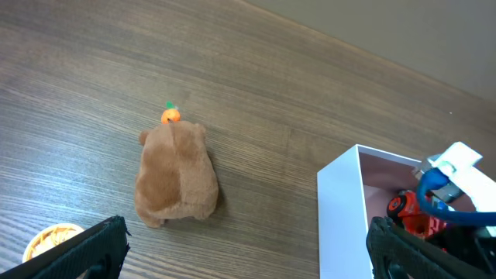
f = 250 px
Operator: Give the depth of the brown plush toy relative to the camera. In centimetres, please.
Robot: 22.1
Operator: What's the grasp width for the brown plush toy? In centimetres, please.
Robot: 6.9
